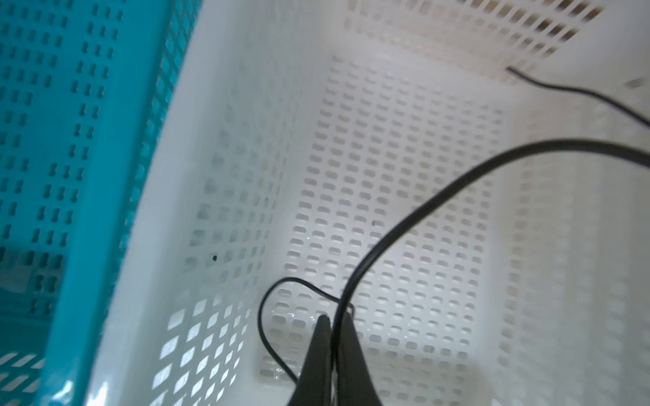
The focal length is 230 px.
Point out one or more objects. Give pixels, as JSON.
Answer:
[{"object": "black cable", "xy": [422, 207]}]

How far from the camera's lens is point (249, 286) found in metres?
0.148

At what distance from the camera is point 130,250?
7.8 cm

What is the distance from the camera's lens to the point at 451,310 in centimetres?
19.5

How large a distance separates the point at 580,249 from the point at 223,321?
0.232 meters

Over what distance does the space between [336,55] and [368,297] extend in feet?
0.630

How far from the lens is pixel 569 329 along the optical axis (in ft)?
0.496

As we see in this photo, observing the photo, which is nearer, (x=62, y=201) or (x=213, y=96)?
(x=213, y=96)

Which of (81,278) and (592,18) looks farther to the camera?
(592,18)

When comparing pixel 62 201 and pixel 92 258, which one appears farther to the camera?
pixel 62 201

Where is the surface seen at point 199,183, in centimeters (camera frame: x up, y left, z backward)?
(0.5, 5.1, -8.7)

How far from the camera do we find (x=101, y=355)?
76mm

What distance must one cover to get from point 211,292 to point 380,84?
19.1cm

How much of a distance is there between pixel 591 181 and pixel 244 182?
0.749 ft

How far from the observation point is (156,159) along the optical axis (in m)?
0.081

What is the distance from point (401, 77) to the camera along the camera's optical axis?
203 mm

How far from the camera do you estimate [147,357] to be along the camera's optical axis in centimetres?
7.9

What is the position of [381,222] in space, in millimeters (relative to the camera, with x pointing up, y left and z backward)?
(-20, -41, -192)
